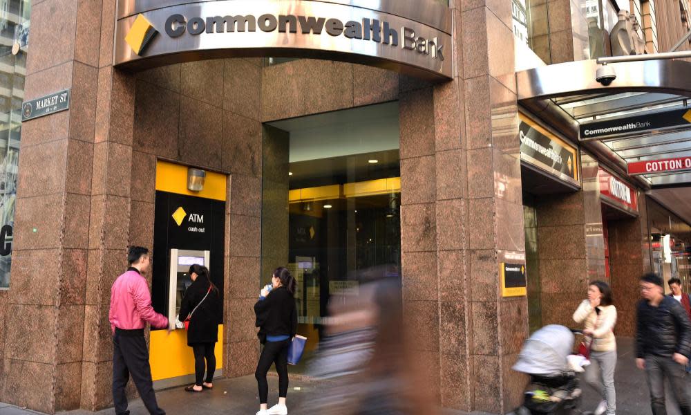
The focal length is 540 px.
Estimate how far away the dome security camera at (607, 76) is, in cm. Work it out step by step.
Endpoints: (605, 63), (605, 86)
Real span ≈ 31.9 cm
Apparent span = 86 − 63 = 23 px
Distance from the camera = focal length × real span ÷ apparent span = 540 × 31.9 ÷ 23 = 749.0 cm
